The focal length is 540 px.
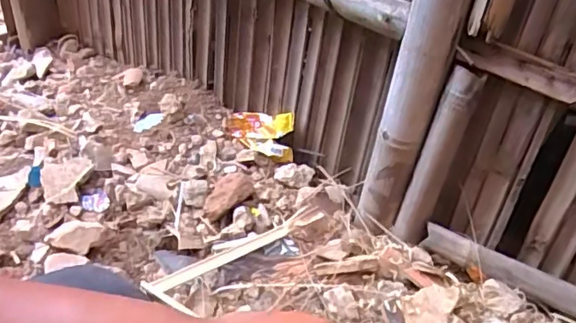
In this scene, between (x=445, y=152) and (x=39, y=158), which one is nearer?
(x=445, y=152)

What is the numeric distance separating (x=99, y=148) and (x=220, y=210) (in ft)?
0.917

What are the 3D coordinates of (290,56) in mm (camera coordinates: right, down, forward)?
(4, -194, 984)

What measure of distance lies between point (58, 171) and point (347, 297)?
0.564 meters

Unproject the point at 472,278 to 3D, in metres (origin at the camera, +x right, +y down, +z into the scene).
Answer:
(0.294, 0.187, 0.885)

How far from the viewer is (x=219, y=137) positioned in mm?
1087

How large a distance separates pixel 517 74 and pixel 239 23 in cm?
50.9

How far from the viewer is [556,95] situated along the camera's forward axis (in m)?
0.746

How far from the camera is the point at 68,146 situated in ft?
3.387

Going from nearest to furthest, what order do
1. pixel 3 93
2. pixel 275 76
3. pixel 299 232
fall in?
pixel 299 232, pixel 275 76, pixel 3 93

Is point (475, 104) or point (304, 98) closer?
point (475, 104)

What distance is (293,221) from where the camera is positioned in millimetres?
936

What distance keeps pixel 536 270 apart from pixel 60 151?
2.843ft

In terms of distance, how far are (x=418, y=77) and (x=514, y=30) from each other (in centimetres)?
14.3

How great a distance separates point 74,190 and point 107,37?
54.1 centimetres

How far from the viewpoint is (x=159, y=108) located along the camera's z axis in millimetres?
1107

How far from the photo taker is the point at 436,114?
800 millimetres

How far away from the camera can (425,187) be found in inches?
35.16

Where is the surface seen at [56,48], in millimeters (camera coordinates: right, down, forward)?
(-581, -286, 1316)

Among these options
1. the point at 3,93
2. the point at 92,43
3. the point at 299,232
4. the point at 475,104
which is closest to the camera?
the point at 475,104

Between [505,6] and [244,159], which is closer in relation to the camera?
[505,6]

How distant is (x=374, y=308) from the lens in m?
0.846

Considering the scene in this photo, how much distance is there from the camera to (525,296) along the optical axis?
855mm
